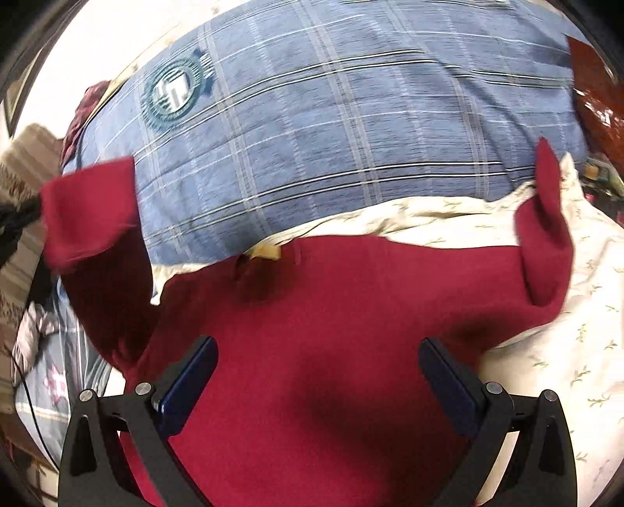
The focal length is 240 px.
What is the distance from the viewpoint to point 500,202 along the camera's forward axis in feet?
0.76

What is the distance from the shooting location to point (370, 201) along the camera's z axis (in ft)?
0.88

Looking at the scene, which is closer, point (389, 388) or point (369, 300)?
point (389, 388)

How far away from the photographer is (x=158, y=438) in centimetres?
4.1

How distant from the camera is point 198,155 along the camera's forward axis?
276 millimetres

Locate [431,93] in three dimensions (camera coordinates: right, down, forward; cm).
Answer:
(13.2, -19.7, 19.5)

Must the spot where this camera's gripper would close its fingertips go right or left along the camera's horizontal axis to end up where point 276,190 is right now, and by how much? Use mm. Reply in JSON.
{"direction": "left", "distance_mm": 49}

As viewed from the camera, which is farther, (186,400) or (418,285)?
(418,285)

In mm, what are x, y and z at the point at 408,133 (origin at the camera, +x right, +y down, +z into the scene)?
(105, -150, 225)

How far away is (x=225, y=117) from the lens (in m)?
0.25

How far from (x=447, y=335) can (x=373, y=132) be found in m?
0.22

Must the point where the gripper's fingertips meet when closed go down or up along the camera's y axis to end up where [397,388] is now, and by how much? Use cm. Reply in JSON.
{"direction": "down", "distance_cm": 5.2}

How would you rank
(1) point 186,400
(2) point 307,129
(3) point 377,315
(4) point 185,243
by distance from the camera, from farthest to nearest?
(4) point 185,243, (2) point 307,129, (3) point 377,315, (1) point 186,400

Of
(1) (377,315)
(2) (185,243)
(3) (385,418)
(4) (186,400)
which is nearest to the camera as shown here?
(4) (186,400)

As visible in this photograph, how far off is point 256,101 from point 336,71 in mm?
103

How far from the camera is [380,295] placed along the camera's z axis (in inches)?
8.45

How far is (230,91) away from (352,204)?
0.22 metres

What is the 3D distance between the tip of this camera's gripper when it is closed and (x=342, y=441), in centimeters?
8.6

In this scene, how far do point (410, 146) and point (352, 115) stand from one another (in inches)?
2.90

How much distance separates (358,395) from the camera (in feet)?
0.52

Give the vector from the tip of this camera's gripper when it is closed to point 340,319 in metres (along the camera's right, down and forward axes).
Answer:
(0.021, 0.011, 0.083)

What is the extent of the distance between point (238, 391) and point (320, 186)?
23.4 cm

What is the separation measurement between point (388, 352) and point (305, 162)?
220mm

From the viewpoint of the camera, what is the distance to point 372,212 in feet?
0.90

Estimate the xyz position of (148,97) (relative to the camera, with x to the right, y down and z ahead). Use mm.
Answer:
(-268, -270, 238)

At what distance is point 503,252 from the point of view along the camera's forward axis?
0.638ft

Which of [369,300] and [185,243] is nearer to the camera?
[369,300]
